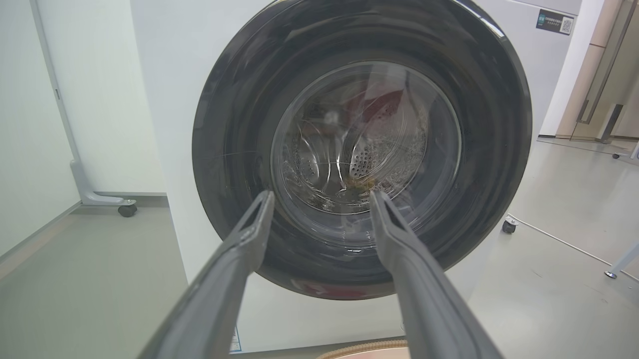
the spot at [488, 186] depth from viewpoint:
395 mm
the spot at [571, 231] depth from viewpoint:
1218 mm
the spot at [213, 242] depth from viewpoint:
414 mm
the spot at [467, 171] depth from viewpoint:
395 mm
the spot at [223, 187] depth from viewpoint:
345 mm
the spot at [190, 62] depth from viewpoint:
293 mm
